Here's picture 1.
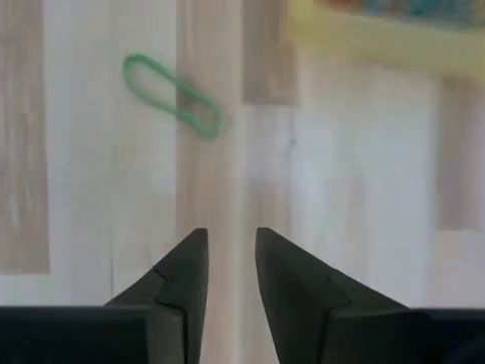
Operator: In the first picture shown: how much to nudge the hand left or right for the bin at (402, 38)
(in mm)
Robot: right by 119 mm
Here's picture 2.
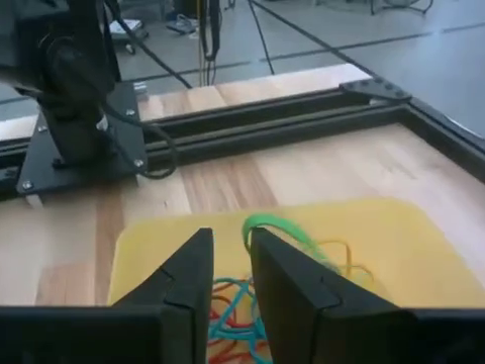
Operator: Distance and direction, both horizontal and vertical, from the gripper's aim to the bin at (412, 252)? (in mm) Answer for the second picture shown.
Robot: right by 126 mm, down by 59 mm
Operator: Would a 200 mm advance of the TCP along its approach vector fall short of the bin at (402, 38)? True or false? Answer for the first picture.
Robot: false
